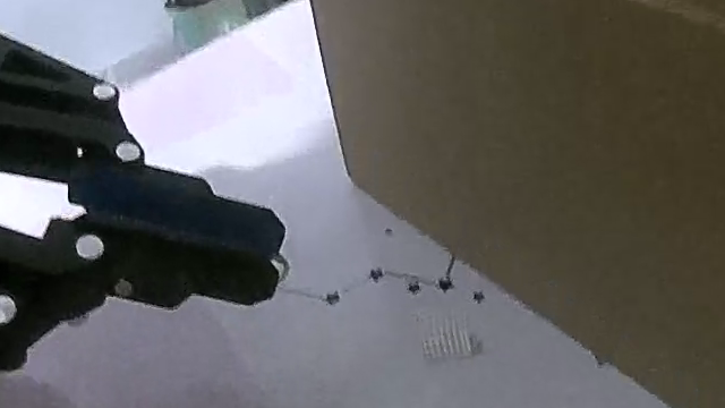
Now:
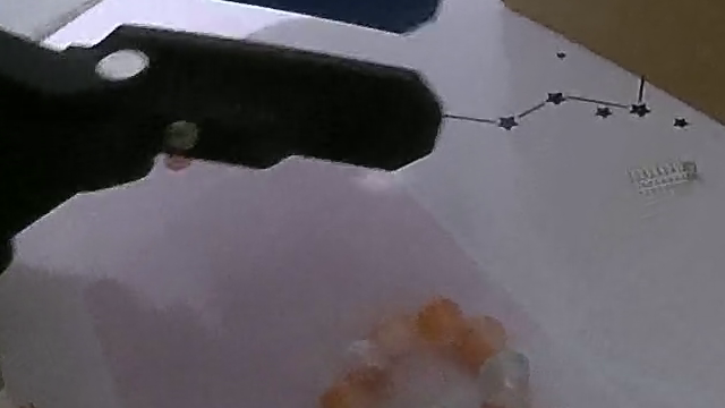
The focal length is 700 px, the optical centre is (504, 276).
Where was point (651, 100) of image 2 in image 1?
[457, 275]
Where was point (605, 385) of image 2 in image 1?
out of view
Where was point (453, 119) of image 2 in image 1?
[287, 293]
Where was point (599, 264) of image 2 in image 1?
out of view
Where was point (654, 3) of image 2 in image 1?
[450, 191]
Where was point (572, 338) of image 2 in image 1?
out of view
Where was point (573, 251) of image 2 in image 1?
out of view
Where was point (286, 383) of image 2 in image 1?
out of view
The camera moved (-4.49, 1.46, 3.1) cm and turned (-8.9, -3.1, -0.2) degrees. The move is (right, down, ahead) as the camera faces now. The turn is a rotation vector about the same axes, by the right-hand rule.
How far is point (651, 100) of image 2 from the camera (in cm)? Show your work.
In image 1: (457, 275)
Lens distortion: small
With the camera's turn undone = (457, 275) rotated by (8.9, 3.1, 0.2) degrees = (495, 165)
Disparity in x = 495 − 651 = -156 px
Pixels from centre = 495 − 504 = -9 px
Depth = (focal length × move right − pixels from centre × move ahead) / disparity = (700 × (-4.49) − (-9) × 3.1) / (-156) = (-3143 − (-27.9)) / (-156) = -3115.1 / (-156) = 20.0 cm
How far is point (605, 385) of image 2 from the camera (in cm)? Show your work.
In image 1: out of view, so can't triangulate
Estimated depth ≈ 14.1 cm
